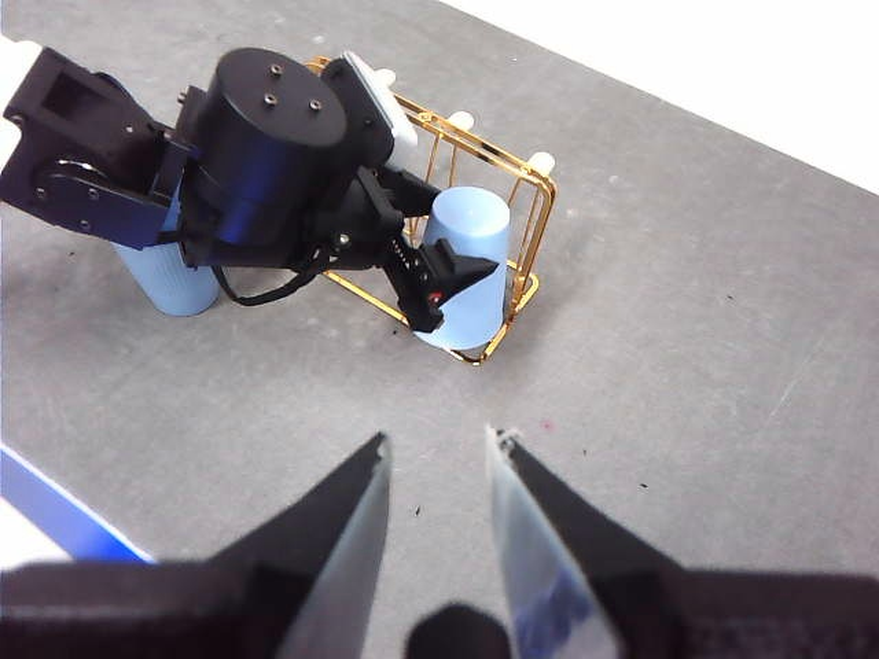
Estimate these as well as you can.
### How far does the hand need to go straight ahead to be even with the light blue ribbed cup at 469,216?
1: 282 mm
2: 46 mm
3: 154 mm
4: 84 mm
1

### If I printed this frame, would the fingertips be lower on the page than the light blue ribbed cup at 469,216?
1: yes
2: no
1

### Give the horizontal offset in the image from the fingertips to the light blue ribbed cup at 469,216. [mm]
13 mm to the right

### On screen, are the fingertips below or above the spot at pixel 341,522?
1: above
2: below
1

